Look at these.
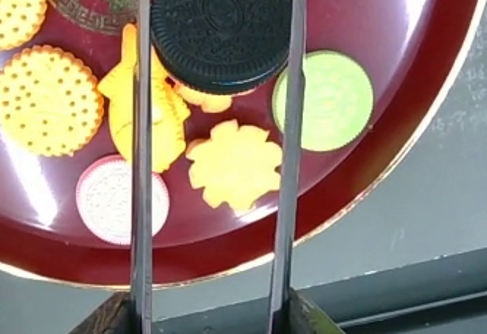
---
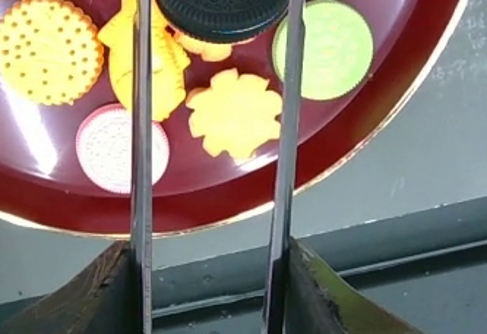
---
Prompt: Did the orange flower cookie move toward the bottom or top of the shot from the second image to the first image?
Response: Bottom.

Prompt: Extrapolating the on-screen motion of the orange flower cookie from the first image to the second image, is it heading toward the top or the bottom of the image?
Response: The top.

